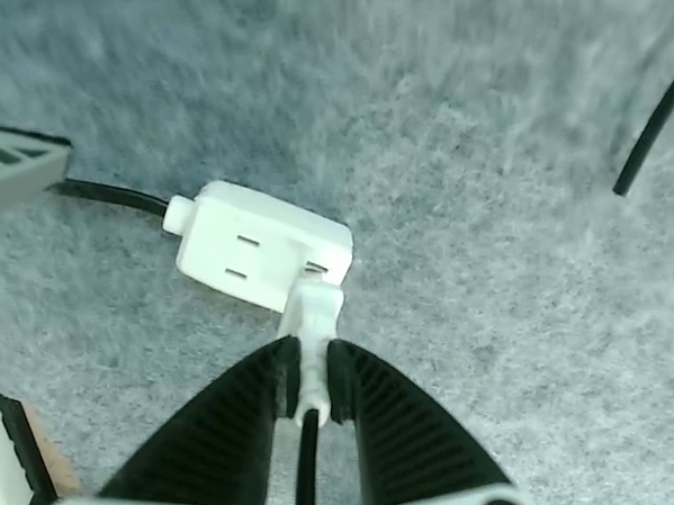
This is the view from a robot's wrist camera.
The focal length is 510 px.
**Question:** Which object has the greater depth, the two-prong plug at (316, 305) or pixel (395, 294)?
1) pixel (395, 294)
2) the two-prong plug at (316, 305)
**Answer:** 1

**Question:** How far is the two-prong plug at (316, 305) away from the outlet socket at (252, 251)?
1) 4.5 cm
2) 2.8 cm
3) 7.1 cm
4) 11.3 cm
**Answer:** 2

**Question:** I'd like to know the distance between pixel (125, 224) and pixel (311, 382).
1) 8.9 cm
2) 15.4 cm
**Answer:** 1

